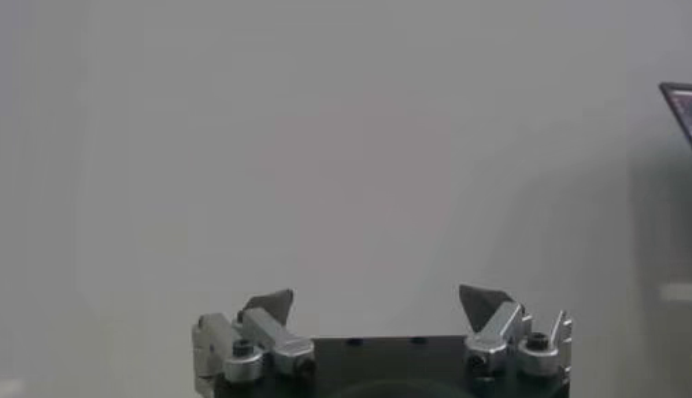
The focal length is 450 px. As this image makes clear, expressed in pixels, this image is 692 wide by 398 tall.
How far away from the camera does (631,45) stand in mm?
589

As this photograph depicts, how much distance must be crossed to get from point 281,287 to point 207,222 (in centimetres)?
11.1

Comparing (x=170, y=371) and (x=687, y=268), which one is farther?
(x=687, y=268)

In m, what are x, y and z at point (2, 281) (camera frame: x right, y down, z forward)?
(-0.367, 0.088, 0.494)

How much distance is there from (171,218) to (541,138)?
1.495 ft

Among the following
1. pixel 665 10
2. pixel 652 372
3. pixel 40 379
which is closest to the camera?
pixel 40 379

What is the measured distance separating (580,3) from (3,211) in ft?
2.445

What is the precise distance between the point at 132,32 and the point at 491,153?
1.477 ft

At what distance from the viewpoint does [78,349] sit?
0.488m

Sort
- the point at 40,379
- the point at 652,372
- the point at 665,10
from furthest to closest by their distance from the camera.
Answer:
the point at 665,10 → the point at 652,372 → the point at 40,379

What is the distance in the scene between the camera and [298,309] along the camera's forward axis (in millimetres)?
510

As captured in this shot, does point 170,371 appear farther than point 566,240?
No

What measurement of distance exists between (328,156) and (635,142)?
1.321 feet

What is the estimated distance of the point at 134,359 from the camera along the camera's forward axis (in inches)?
19.34

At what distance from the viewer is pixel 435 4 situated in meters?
0.564

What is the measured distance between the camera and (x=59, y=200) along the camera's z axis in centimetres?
50.8

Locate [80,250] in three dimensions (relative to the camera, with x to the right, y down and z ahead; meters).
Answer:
(-0.290, 0.057, 0.503)

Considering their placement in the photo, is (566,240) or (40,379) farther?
(566,240)

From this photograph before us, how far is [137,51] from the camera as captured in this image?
532 mm

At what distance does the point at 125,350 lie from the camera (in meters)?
0.492

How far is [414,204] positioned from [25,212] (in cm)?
43.3

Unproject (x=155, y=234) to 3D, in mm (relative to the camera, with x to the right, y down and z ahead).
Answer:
(-211, 40, 509)

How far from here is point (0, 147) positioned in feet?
1.681
